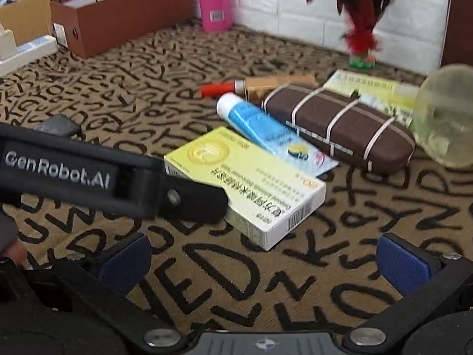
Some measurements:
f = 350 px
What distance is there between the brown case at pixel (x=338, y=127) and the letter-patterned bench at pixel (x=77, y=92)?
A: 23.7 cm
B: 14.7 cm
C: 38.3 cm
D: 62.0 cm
C

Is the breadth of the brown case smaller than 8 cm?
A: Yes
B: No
A

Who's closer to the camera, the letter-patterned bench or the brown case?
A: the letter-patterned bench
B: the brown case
B

